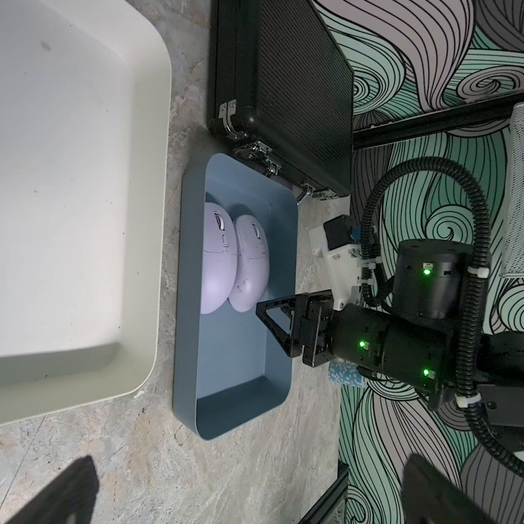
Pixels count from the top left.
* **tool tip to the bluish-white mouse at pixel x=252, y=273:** 289 millimetres.
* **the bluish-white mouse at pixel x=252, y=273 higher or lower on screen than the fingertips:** Higher.
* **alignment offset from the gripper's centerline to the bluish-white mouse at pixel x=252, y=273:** Right: 5 millimetres, down: 74 millimetres.
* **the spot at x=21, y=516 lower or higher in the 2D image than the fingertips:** Lower.
